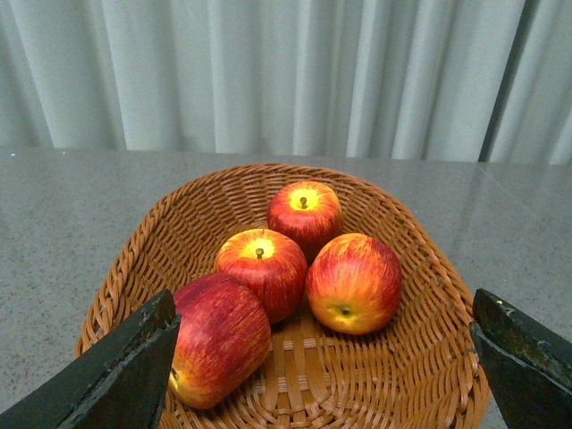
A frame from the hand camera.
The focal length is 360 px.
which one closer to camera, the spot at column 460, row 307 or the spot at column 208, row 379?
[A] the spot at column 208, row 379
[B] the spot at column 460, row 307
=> A
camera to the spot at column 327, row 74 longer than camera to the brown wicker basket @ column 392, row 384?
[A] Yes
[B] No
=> A
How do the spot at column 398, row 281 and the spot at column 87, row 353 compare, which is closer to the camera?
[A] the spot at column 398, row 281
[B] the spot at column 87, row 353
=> B
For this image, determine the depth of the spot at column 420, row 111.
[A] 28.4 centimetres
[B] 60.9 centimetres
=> B
